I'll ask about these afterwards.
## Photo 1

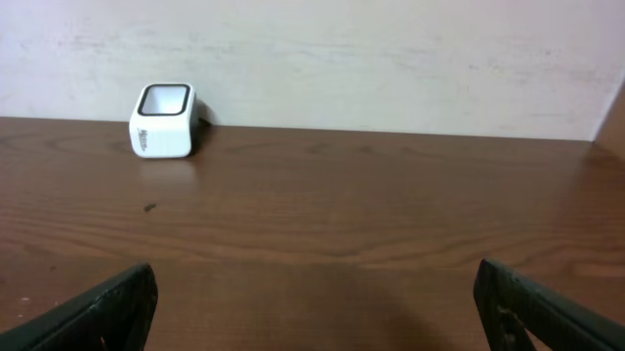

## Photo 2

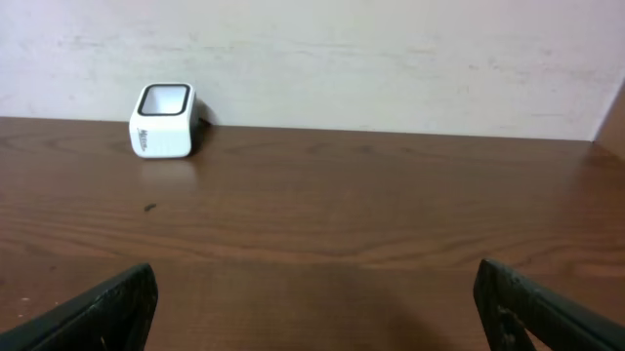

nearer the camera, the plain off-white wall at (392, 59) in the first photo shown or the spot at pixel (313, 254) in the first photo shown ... spot at pixel (313, 254) in the first photo shown
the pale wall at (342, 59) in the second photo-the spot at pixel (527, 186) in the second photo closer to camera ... spot at pixel (527, 186) in the second photo
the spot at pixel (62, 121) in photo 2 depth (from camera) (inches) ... 23.8
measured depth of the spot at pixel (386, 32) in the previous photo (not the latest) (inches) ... 20.6
